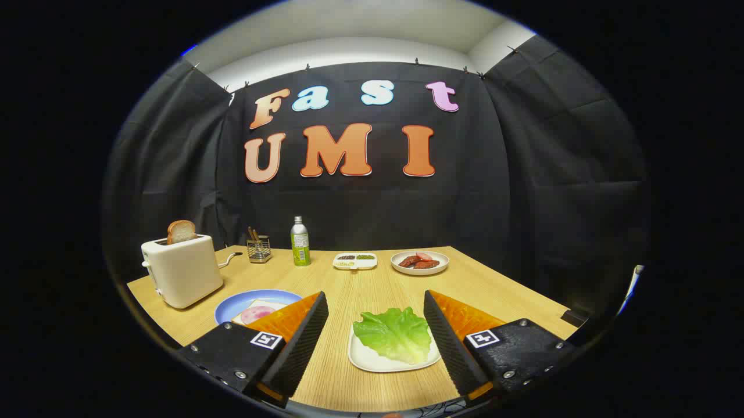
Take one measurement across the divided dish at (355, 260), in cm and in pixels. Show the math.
True size ≈ 16.3 cm
Edge pixels: (333, 260), (377, 260)
Size in the image = 377 - 333 = 44 px
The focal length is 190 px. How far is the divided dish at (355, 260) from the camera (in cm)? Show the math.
Depth = focal length · true size / size in the image = 190 · 16.3 / 44 = 70.4 cm
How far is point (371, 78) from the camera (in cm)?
84.0
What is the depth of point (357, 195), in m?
0.923
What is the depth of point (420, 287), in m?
0.476
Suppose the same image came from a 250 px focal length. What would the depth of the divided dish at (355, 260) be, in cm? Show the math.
Depth = focal length · true size / size in the image = 250 · 16.3 / 44 = 92.6 cm
